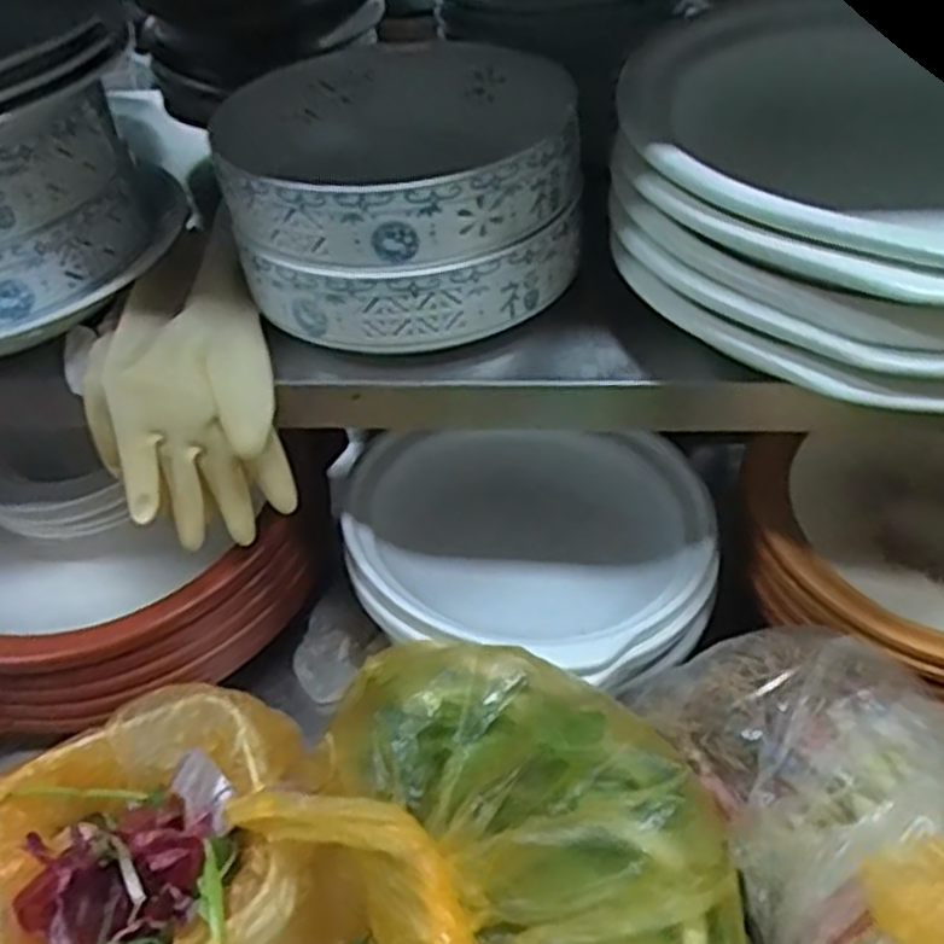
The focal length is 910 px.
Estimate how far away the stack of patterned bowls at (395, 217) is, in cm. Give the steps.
Opposite edges: (214, 171), (581, 171)
Physical span ≈ 27.0 cm
Span in the image = 581 − 214 = 367 px
Depth = focal length × physical span ÷ span in the image = 910 × 27.0 ÷ 367 = 66.9 cm
